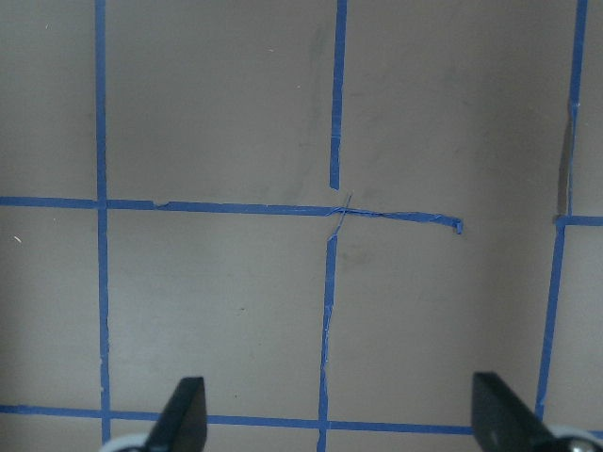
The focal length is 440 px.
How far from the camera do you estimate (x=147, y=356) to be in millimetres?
479

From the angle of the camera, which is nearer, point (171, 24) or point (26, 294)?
point (171, 24)

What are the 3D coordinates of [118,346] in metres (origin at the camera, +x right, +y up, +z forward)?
(-0.202, -0.130, 0.478)

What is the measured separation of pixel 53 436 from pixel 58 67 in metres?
0.41

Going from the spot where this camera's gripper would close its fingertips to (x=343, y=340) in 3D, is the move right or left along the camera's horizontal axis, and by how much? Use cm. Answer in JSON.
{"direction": "right", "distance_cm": 3.2}

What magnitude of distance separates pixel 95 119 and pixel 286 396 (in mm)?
357

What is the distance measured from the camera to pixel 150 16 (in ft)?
1.42

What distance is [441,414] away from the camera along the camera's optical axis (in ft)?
1.57

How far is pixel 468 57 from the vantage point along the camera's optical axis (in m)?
0.43

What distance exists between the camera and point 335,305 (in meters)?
0.47

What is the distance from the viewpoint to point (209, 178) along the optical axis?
1.485 ft

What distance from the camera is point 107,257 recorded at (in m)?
0.47

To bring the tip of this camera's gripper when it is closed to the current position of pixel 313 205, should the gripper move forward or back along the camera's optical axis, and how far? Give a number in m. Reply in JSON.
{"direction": "forward", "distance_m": 0.293}

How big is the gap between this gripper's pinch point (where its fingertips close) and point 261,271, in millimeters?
309

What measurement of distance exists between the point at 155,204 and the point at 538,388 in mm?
455

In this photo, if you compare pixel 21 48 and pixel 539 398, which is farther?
pixel 539 398

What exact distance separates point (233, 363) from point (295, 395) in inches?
3.03

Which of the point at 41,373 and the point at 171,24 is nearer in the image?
the point at 171,24

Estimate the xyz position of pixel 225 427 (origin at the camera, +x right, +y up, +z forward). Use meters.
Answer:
(-0.086, -0.224, 0.488)

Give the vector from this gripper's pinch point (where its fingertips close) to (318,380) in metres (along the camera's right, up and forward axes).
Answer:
(0.005, -0.110, 0.317)

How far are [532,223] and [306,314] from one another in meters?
0.25

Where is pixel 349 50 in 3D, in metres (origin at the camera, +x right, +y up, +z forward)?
(0.046, 0.176, 0.433)

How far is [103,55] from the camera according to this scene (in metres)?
0.44

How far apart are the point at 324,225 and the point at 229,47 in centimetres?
20.3

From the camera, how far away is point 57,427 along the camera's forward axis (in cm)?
49.2
